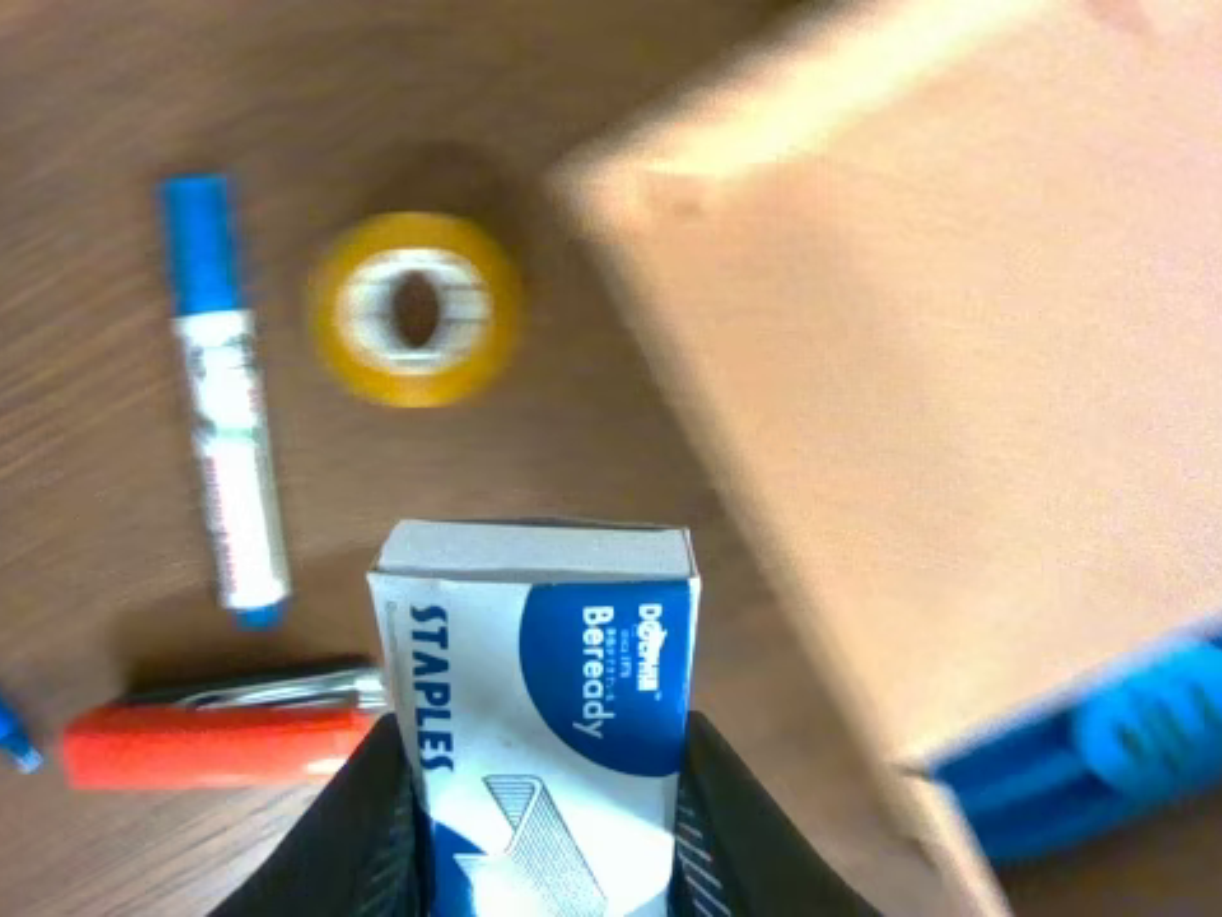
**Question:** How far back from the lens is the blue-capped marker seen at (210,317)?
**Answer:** It's 23.9 centimeters away.

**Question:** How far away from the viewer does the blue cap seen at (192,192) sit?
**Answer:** About 23.2 centimeters from the camera.

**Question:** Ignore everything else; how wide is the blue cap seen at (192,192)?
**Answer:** That'd be about 1.8 centimeters.

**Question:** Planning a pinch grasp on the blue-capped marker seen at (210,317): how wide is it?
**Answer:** Around 2.0 centimeters, I'd say.

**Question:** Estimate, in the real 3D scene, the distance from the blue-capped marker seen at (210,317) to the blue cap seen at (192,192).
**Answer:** I get 3.5 centimeters.

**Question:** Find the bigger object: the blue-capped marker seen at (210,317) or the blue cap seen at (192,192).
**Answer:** The blue-capped marker is larger.

